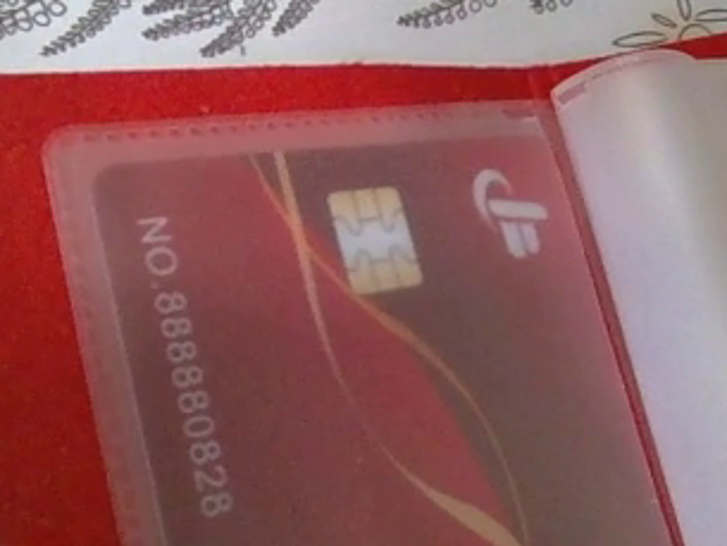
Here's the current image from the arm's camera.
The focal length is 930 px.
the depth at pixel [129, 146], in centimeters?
The distance between the lens and pixel [129, 146] is 8.8cm.
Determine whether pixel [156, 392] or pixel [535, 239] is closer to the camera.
Of pixel [535, 239] and pixel [156, 392], the one nearer the lens is pixel [156, 392].
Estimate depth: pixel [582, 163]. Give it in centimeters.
From the viewpoint of this photo, pixel [582, 163] is 11.2cm away.
